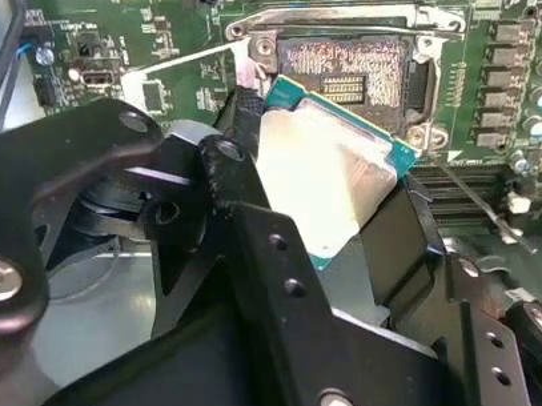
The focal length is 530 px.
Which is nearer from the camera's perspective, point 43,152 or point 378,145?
point 43,152

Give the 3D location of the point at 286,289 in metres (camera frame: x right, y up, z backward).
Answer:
(0.002, -0.013, -0.079)

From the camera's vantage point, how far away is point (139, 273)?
28.7 centimetres

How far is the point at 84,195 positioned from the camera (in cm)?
10.1

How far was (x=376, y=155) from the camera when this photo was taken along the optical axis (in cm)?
14.1

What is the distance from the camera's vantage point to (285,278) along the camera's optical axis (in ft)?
0.259

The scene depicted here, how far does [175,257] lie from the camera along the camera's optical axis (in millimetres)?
108

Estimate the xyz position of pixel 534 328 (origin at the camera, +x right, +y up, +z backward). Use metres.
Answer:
(0.054, -0.026, -0.106)

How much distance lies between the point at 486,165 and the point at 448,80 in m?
0.053

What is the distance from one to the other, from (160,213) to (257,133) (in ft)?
0.105

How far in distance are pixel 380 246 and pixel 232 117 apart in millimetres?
53

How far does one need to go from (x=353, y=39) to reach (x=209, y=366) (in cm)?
18.7

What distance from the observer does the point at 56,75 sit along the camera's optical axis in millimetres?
244

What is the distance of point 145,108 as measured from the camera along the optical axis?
0.253 m

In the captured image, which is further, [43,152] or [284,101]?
[284,101]

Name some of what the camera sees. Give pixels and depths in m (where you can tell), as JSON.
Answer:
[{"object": "cpu", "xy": [328, 185], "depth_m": 0.146}, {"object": "thin wire locking lever", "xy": [486, 209]}]

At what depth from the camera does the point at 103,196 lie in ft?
0.334

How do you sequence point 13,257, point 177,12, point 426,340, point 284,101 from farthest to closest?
point 177,12, point 284,101, point 426,340, point 13,257
